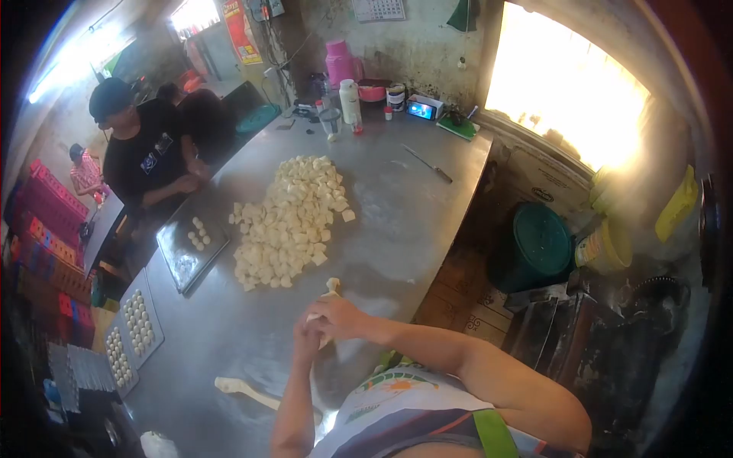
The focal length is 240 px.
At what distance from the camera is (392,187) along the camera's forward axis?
35.20 inches

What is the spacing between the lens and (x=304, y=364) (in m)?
0.462

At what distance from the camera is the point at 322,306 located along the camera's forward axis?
0.492 m

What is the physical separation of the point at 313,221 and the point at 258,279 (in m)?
0.288

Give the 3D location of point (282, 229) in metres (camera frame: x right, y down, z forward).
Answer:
(-0.257, -0.012, 0.761)

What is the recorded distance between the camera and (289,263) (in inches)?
29.50

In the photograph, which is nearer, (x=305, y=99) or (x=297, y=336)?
(x=297, y=336)

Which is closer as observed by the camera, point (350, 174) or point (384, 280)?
point (384, 280)

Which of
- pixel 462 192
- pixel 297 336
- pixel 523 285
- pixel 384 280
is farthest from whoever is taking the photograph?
pixel 523 285

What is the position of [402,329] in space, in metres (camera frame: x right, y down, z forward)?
(0.084, 0.192, 0.432)

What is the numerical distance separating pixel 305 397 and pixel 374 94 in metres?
1.303

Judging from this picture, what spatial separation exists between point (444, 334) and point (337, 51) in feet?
4.204

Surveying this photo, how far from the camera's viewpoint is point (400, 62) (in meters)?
0.995

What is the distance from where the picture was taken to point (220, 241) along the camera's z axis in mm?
833

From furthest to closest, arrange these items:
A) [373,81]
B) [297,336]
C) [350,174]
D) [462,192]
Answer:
[373,81], [350,174], [462,192], [297,336]

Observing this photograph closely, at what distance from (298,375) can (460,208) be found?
768 millimetres

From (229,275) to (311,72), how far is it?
1.275m

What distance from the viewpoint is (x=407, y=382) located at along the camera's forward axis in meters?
0.338

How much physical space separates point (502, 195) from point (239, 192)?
139.1cm

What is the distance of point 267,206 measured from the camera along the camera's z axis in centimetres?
79.4

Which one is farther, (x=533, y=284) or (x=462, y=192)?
(x=533, y=284)

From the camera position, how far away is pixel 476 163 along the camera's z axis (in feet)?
3.044

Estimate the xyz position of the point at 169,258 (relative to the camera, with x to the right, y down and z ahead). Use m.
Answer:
(-0.882, 0.122, 0.823)
